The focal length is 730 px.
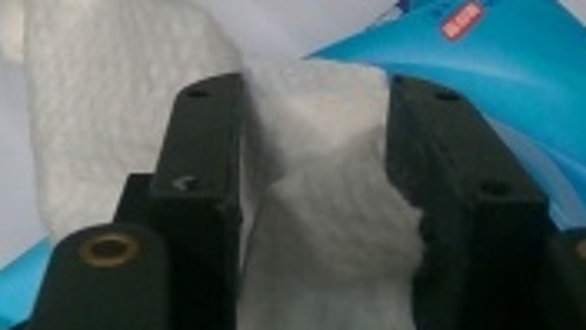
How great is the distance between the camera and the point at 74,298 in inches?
2.50

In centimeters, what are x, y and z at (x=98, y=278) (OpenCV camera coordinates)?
(-1.8, 1.0, 6.6)

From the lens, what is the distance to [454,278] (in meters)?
0.082

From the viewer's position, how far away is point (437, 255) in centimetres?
8.6

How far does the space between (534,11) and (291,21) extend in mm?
101

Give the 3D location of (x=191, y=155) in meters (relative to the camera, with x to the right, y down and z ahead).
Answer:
(-0.012, -0.001, 0.084)

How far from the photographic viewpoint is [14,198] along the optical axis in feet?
0.794

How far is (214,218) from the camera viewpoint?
0.076m

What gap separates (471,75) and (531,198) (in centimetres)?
11.3

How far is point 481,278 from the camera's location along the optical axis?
79 millimetres

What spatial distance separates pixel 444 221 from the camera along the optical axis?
84 millimetres

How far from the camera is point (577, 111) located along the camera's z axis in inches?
7.15

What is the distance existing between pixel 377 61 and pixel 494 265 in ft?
0.378

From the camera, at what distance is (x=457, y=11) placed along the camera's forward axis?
18.9 centimetres

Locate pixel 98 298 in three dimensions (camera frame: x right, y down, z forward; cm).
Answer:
(-1.7, 1.1, 6.4)
